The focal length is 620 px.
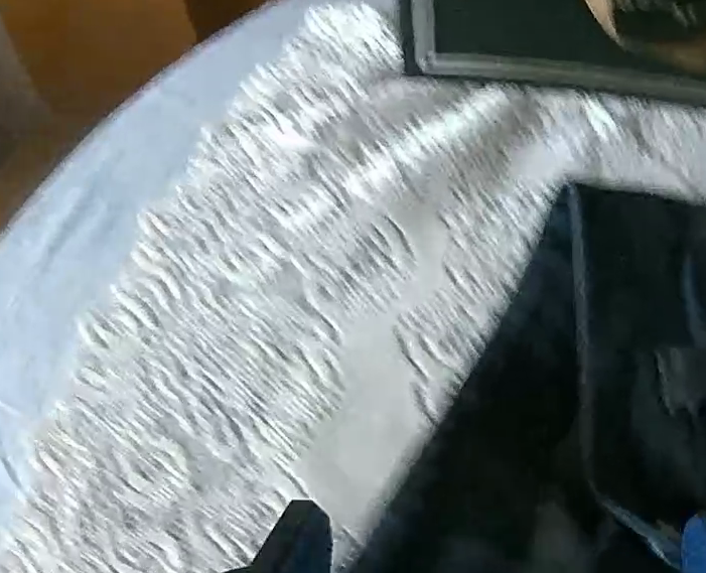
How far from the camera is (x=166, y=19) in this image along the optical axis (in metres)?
0.536

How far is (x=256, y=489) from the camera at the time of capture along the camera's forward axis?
21.7 centimetres

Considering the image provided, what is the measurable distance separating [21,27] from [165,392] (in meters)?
0.598

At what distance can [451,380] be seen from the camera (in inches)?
8.86

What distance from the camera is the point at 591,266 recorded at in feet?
0.740

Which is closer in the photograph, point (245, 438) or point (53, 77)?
point (245, 438)

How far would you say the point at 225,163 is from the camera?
1.034 feet

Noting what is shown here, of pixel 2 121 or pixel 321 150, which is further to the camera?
pixel 2 121

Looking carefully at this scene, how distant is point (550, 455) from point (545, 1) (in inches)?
7.90

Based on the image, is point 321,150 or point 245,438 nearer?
point 245,438

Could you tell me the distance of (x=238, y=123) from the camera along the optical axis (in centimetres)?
33.1

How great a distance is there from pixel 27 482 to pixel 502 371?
209 millimetres

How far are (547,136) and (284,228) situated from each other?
0.132 meters

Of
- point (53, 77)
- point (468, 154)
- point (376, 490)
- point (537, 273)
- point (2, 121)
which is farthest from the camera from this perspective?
point (2, 121)

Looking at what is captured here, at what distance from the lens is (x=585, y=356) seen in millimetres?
209

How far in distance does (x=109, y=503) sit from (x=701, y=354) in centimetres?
23.8

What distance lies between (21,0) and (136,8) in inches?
7.07

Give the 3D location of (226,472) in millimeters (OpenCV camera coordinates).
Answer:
(-50, 68, 223)

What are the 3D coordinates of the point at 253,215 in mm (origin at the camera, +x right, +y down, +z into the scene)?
(-48, -34, 291)

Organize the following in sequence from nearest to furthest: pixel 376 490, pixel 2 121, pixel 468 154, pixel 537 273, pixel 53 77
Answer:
pixel 376 490
pixel 537 273
pixel 468 154
pixel 53 77
pixel 2 121

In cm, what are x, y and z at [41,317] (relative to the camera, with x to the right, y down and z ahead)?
(-16.0, 1.1, 28.8)

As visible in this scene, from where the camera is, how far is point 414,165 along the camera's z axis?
28.5 centimetres

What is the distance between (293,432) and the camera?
0.226 metres
